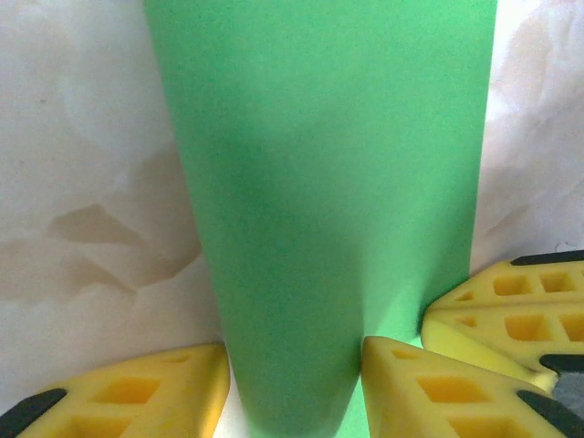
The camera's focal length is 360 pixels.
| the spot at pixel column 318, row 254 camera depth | 3 inches |
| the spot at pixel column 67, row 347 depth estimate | 3 inches |
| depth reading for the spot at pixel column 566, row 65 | 4 inches |
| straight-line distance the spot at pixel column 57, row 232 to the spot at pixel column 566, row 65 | 6 inches |
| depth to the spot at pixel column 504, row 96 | 4 inches |
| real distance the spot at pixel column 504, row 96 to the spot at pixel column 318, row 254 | 3 inches |
